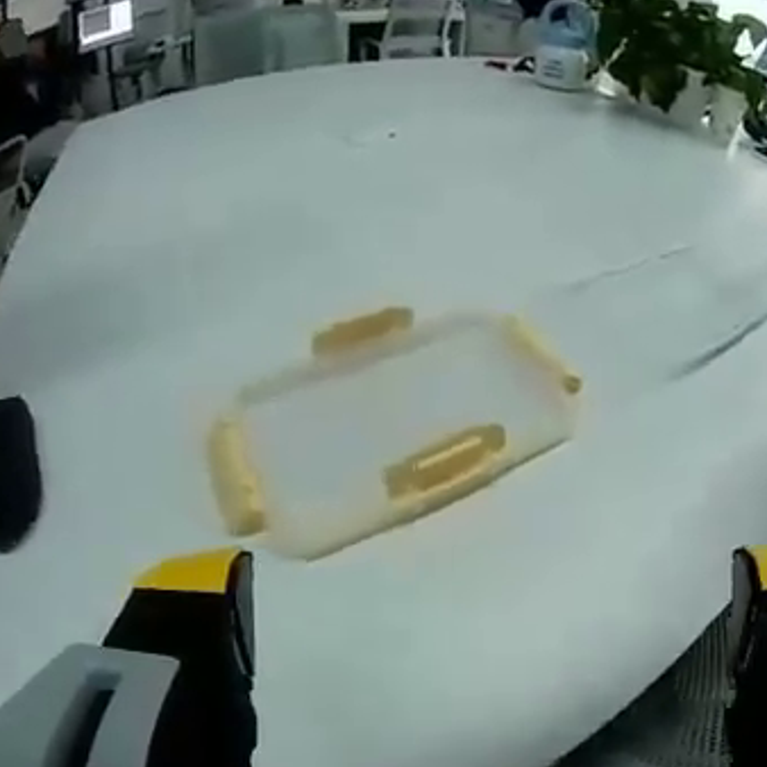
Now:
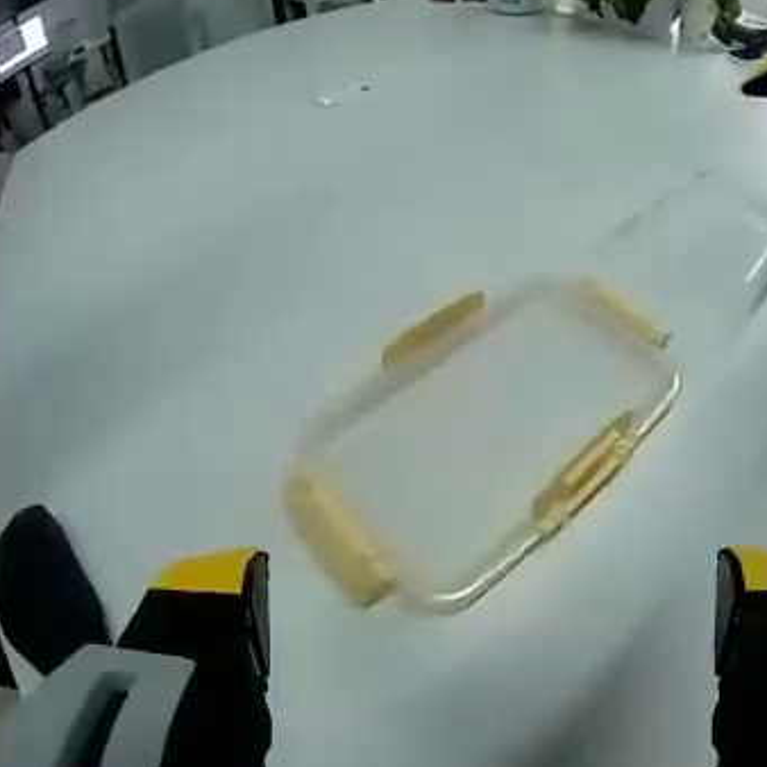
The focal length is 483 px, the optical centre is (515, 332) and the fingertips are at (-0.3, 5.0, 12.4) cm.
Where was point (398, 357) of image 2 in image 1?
[324, 348]
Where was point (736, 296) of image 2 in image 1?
[664, 361]
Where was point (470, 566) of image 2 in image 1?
[332, 524]
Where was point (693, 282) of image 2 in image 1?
[627, 343]
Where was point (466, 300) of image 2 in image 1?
[389, 312]
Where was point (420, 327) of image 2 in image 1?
[346, 325]
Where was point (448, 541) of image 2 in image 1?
[320, 499]
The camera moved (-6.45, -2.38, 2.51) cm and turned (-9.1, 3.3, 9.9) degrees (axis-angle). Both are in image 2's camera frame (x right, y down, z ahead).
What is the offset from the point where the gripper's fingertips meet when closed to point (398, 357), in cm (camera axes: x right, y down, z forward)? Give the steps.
Same point in image 1: (324, 348)
Lens distortion: small
Without the rotation = (324, 348) rotated by (9.1, -3.3, -9.9) degrees = (290, 307)
Disparity in x = 290 - 398 = -108 px
Pixels from centre = 290 - 515 = -225 px
Depth = (focal length * move right - pixels from centre * move ahead) / disparity = (483 * (-6.45) - (-225) * 2.51) / (-108) = (-3115.35 - (-564.75)) / (-108) = -2550.6 / (-108) = 23.6 cm
Right of the camera: about -5.9 cm
Down from the camera: about 1.2 cm
Offset = (right, down, depth) - fingertips = (-5.9, 1.2, 23.6) - (-0.3, 5.0, 12.4) = (-5.6, -3.8, 11.2) cm
Is that point where the fingertips would close? no
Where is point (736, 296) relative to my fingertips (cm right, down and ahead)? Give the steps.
Same point in image 1: (664, 361)
Lens distortion: too large to triangulate
Depth by eye: about 29.6 cm
Right of the camera: about 14.7 cm
Down from the camera: about -2.4 cm
Offset = (right, down, depth) - fingertips = (14.7, -2.4, 29.6) - (-0.3, 5.0, 12.4) = (15.0, -7.4, 17.2) cm
Is that point where the fingertips would close? no
